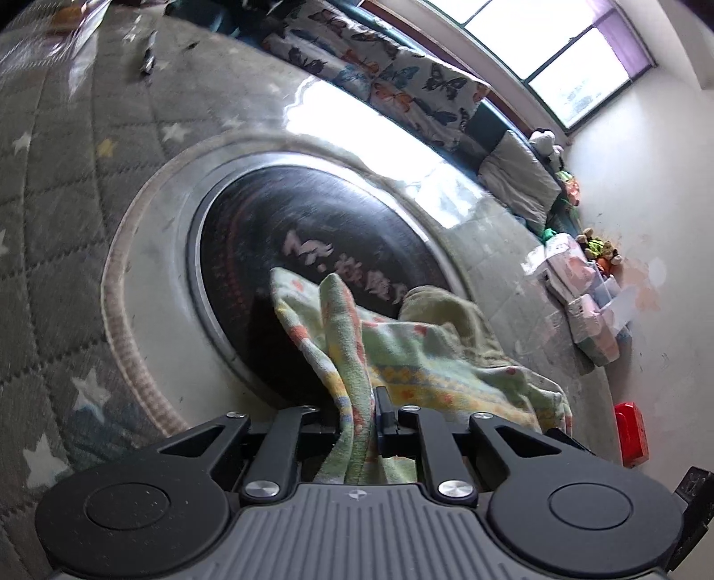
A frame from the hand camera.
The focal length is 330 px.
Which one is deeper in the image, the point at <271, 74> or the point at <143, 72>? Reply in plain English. Of the point at <143, 72> and the point at <271, 74>, the more remote from the camera is the point at <271, 74>.
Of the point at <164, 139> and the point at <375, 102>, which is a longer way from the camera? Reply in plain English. Depth comparison of the point at <164, 139> and the point at <375, 102>: the farther is the point at <375, 102>.
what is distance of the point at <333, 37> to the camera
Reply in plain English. The z-distance from the camera to the point at <333, 37> is 122 cm.
